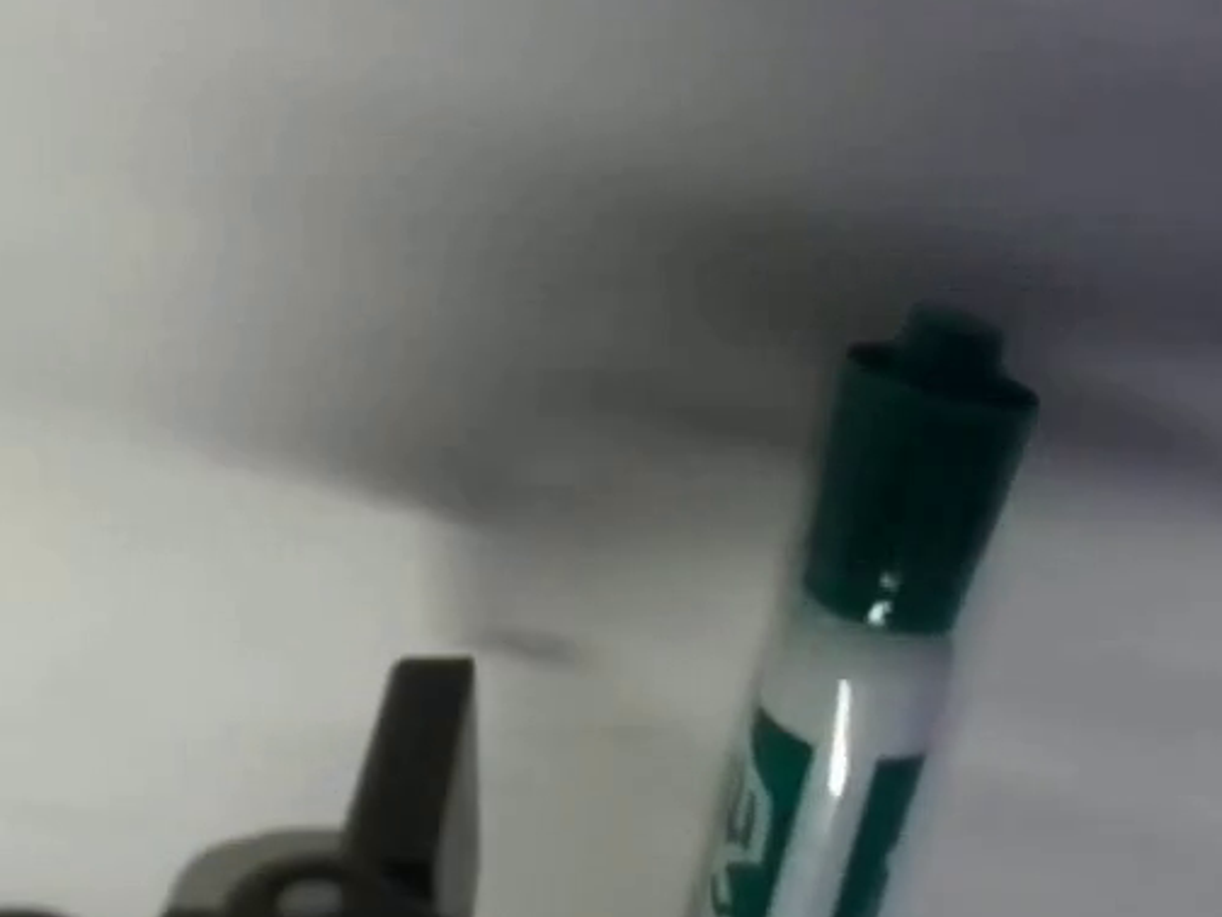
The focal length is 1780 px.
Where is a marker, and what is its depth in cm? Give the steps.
Location: (932, 413)
Edge pixels: (759, 671), (937, 726)
Size in the image = √((937 − 759)² + (726 − 671)²) = 186 px
Actual size ≈ 1.8 cm
Distance from the camera = focal length × actual size / size in the image = 1780 × 1.8 / 186 = 17.2 cm
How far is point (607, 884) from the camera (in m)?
0.193
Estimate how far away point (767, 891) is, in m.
0.183
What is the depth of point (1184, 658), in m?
0.187
